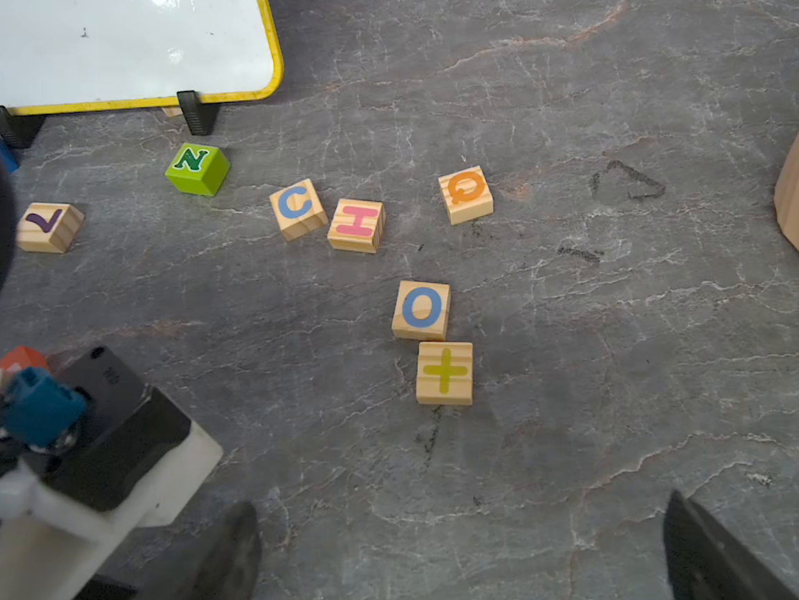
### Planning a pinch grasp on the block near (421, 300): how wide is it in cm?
3.1

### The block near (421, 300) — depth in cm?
27.8

